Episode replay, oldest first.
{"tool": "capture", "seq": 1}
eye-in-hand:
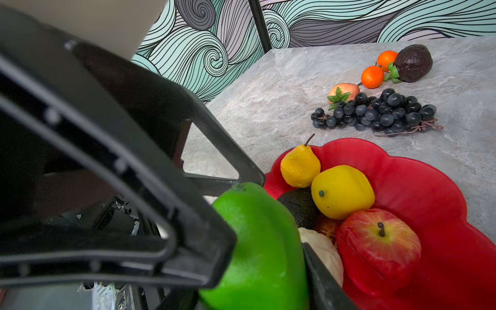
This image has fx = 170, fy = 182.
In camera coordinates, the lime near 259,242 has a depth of 5.9 centimetres.
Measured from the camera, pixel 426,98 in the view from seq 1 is 31.7 centimetres away.
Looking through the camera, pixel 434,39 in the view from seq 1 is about 42.8 centimetres away.
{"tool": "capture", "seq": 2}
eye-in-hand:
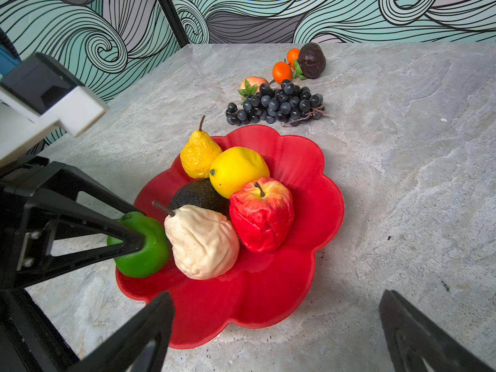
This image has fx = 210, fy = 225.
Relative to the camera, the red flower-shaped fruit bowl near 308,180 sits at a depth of 25.2 centimetres.
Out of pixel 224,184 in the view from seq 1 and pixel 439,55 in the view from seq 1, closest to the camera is pixel 224,184 in the view from seq 1.
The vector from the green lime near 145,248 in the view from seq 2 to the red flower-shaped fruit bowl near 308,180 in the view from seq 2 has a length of 18.6 centimetres.
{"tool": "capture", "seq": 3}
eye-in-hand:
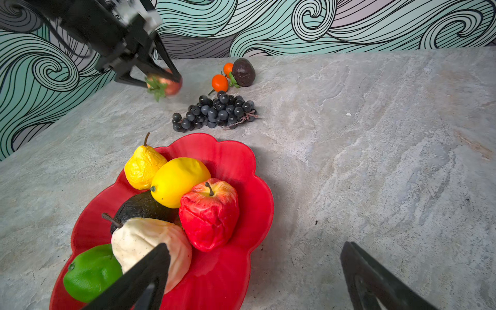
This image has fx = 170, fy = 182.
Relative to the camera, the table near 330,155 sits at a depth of 28.4 centimetres.
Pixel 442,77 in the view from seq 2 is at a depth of 32.7 centimetres.
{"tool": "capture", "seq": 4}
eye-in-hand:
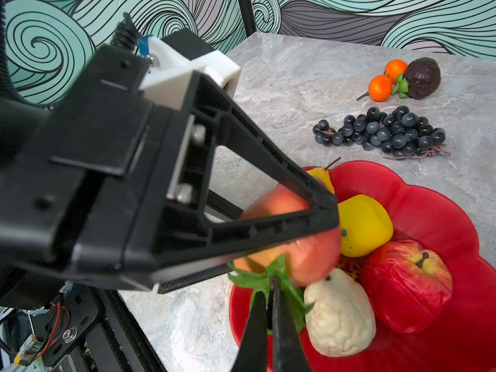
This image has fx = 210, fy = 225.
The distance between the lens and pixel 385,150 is 29.3 centimetres.
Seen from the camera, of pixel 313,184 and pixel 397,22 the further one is pixel 397,22.
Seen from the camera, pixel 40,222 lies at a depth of 5.5 centimetres.
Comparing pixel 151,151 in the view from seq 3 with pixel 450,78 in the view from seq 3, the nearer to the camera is pixel 151,151 in the view from seq 3.
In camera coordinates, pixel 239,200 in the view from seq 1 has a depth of 6.7 centimetres.
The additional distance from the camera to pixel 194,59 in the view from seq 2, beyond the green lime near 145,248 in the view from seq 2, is 47.8 centimetres.
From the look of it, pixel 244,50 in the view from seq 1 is 76.4 centimetres from the camera.
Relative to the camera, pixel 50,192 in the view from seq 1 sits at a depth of 6.9 centimetres.
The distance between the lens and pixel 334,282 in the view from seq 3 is 18.5 centimetres.
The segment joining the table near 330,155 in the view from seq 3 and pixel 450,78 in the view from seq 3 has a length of 31.1 centimetres.
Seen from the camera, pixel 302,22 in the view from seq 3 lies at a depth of 49.2 centimetres.
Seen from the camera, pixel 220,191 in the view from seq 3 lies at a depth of 20.1 centimetres.
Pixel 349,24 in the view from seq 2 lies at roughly 49.0 centimetres from the camera.
